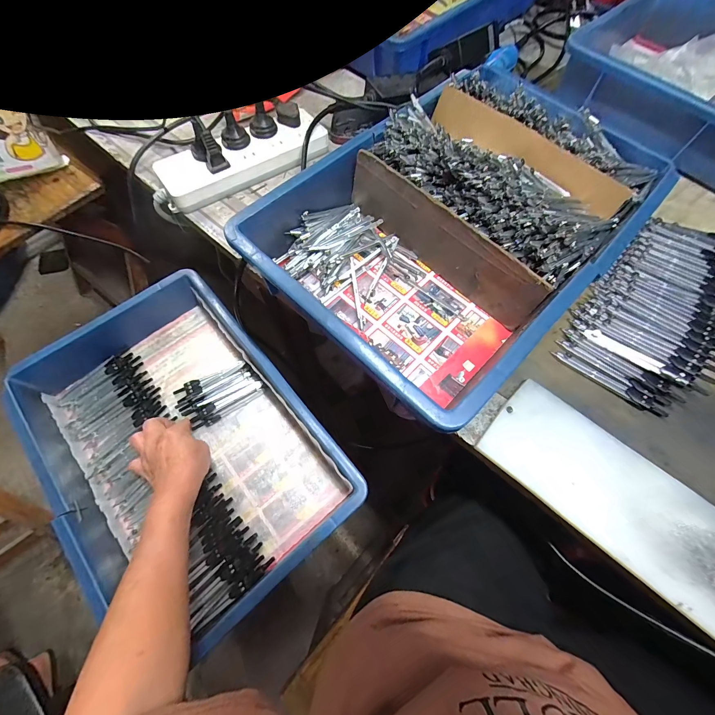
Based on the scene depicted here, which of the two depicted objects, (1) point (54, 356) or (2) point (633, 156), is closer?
(2) point (633, 156)

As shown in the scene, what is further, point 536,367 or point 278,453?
point 278,453

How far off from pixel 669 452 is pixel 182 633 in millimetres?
460

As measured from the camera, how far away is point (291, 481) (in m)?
0.440

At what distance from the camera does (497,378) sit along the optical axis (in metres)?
0.251

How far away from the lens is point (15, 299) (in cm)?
103.8

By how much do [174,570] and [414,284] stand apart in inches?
14.48

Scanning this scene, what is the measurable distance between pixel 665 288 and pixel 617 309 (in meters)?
0.062

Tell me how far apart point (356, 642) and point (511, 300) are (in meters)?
0.365

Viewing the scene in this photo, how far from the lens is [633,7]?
1.544ft

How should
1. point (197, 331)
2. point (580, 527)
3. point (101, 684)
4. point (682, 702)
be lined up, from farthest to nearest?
point (197, 331)
point (682, 702)
point (580, 527)
point (101, 684)

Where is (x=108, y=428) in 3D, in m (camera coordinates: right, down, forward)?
(-0.354, 0.101, 0.457)

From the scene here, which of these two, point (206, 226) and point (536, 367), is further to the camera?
point (206, 226)

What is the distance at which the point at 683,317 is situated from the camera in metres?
0.332

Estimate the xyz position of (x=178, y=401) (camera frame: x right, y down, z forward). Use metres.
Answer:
(-0.266, 0.065, 0.478)

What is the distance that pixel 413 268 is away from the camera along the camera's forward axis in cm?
37.9

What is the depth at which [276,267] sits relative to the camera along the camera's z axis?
286mm

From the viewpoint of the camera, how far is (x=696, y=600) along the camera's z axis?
0.247 meters

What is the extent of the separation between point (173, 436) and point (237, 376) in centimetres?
13.6

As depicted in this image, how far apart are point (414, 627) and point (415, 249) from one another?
38.1cm

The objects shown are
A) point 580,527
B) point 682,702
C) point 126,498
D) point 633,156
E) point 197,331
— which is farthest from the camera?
point 197,331

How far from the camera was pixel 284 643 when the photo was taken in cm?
74.2

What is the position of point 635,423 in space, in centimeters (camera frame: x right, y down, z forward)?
(27.2, 6.4, 31.5)
